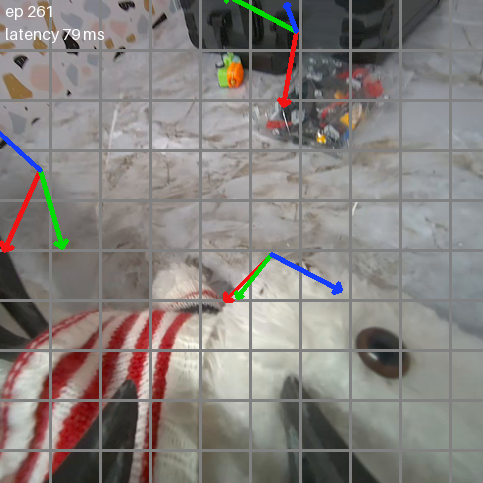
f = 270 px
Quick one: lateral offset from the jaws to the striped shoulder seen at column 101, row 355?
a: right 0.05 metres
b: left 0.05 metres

b: left 0.05 metres

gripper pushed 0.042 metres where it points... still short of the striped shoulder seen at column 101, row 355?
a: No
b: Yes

a: No

